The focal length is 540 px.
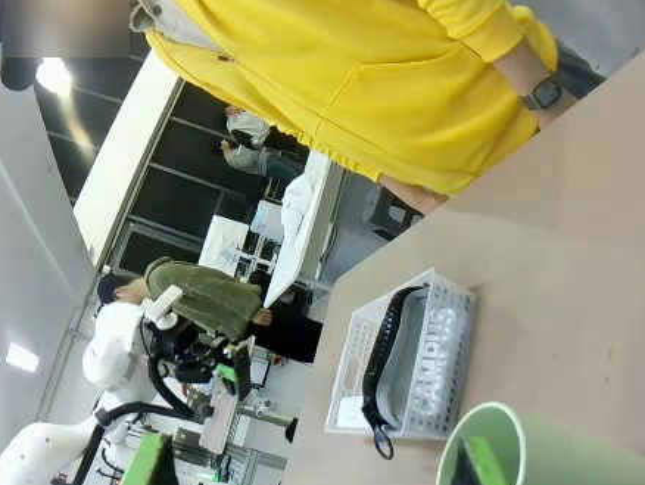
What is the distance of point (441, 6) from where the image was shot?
1.993 feet

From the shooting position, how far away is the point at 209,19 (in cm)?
67.5

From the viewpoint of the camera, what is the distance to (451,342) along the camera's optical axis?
61.9cm

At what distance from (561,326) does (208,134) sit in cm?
485.1

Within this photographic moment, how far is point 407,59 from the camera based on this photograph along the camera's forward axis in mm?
697

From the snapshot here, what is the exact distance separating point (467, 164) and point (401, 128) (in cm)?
12.4

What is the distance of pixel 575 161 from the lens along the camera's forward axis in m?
0.58

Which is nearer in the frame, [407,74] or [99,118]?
[407,74]

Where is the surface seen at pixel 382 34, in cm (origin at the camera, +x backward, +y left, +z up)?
(-67.3, -8.2, 27.4)

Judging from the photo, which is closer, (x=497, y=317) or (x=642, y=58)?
(x=642, y=58)

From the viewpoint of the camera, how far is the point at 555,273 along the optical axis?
0.56 metres

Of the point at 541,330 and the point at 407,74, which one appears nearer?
the point at 541,330

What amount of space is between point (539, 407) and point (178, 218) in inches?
199.66

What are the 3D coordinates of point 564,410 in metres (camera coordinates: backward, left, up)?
(-0.468, -0.239, -0.157)

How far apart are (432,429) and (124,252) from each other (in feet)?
17.09

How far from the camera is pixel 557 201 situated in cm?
59.8

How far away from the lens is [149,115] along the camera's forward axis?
4900mm

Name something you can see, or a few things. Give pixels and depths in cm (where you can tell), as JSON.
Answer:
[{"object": "grey pouch", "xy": [399, 372]}, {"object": "basket", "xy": [354, 345]}, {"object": "green cup", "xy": [561, 484], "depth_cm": 25.0}]
